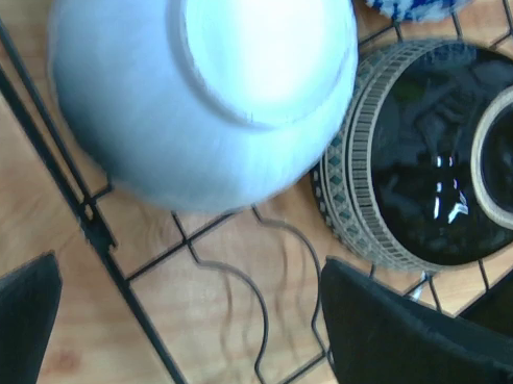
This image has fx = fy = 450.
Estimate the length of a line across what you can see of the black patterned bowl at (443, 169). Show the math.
Physical span ≈ 9.6 cm
Opposite edges: (400, 268), (496, 53)
Span in pixels = √((496 − 400)² + (268 − 53)²) = 235 px
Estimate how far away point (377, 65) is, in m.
0.188
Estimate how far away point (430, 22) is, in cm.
22.7
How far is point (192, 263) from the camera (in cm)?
22.4
